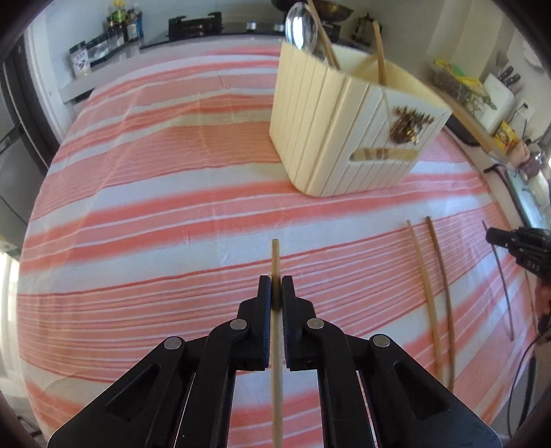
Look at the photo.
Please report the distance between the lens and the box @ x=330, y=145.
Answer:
I'd say 0.149 meters.
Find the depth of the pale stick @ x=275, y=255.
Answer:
Maybe 0.143 meters.
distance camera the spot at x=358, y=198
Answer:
I'd say 0.211 meters.
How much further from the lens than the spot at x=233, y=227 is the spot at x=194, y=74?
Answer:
The spot at x=194, y=74 sits 0.151 meters further back.
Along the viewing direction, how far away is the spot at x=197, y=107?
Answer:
About 0.260 meters from the camera.
